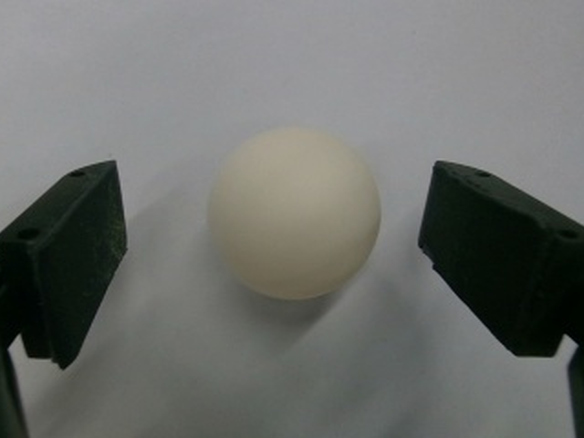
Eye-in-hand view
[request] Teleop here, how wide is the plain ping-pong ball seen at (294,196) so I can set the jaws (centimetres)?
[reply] 3.6 centimetres
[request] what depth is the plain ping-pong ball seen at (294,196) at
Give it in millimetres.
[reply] 77 millimetres
